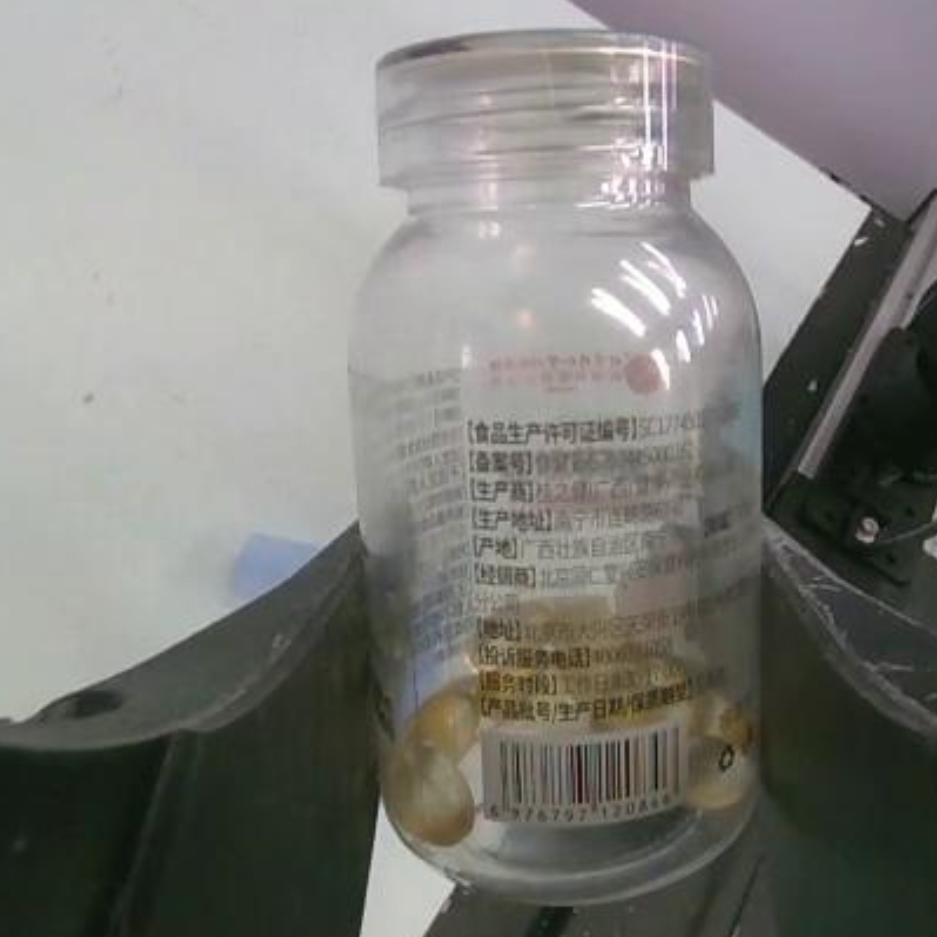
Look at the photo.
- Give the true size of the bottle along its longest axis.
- 9.2 centimetres
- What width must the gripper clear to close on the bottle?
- 4.9 centimetres
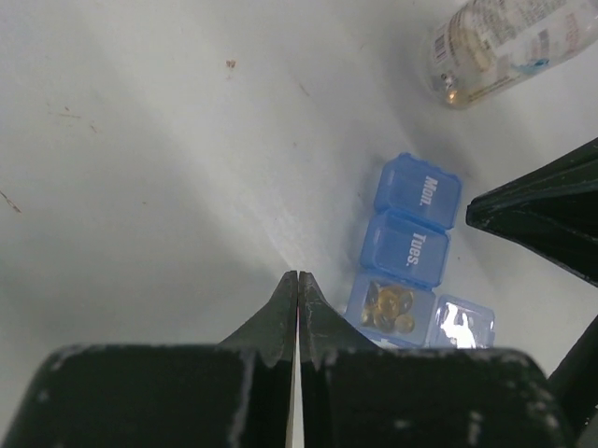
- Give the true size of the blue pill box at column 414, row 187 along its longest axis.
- 4.0 centimetres
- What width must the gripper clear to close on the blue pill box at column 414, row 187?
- 2.8 centimetres
